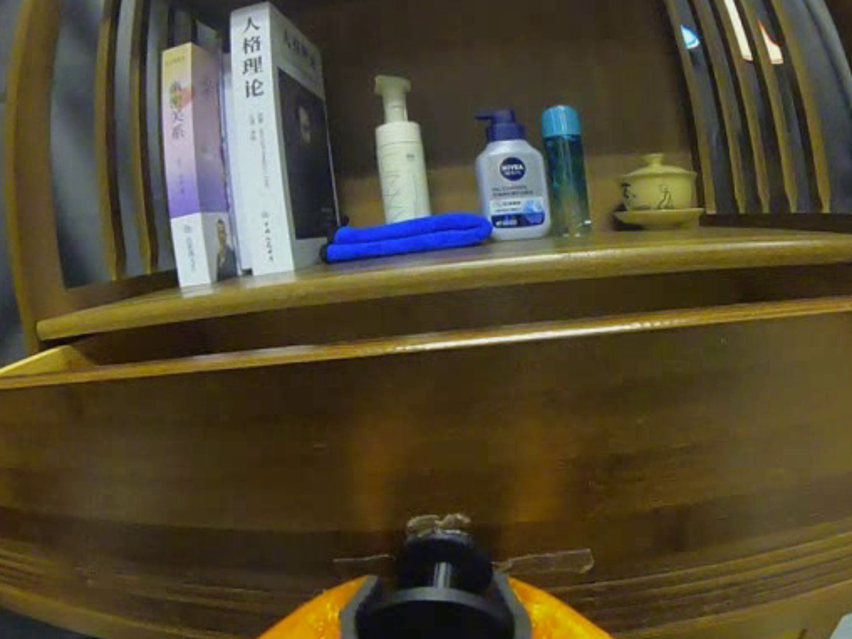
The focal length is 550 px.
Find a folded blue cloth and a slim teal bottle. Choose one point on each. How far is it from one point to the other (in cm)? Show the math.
Folded blue cloth: at (410, 235), depth ≈ 43.4 cm
Slim teal bottle: at (564, 168), depth ≈ 46.7 cm
Difference across the image ≈ 16.3 cm
Depth difference = 46.7 − 43.4 = 3.3 cm
Total distance = √(difference across the image² + depth difference²) = √(16.3² + 3.3²) = 16.6 cm
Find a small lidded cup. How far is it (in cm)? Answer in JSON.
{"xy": [661, 188], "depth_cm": 45.8}
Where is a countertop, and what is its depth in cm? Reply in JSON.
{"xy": [636, 250], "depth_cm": 24.5}
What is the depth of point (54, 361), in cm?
27.1
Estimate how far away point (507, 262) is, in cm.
25.5
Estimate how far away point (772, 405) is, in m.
0.13
